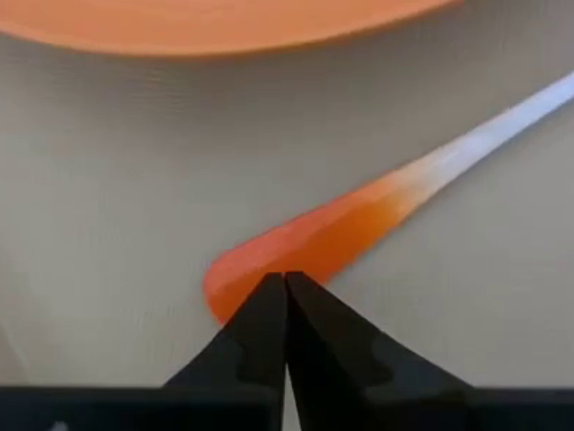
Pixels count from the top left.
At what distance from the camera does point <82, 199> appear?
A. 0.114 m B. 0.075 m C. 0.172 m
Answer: A
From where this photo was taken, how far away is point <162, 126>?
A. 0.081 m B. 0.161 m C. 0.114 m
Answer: C
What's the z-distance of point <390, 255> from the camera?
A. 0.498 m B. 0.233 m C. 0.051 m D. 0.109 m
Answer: D
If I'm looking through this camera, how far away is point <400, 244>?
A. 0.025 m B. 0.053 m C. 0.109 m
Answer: C
